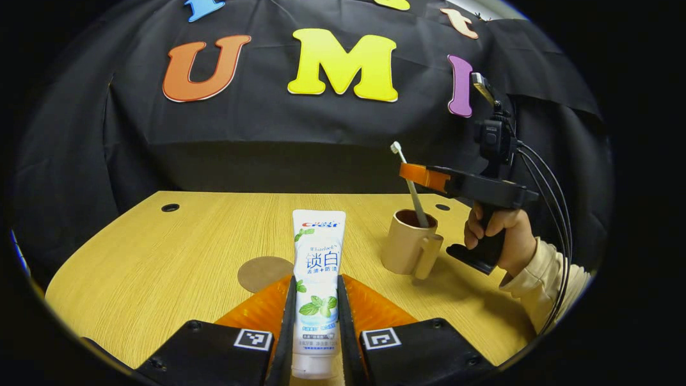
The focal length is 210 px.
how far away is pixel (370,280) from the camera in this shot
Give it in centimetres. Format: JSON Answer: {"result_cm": 27.6}
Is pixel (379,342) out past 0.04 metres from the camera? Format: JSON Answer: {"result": true}
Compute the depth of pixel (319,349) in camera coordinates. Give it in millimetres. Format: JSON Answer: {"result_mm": 90}
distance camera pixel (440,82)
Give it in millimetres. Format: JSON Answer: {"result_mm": 576}
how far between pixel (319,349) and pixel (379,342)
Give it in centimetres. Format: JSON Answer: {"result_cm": 6.1}
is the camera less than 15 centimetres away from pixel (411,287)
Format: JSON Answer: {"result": false}
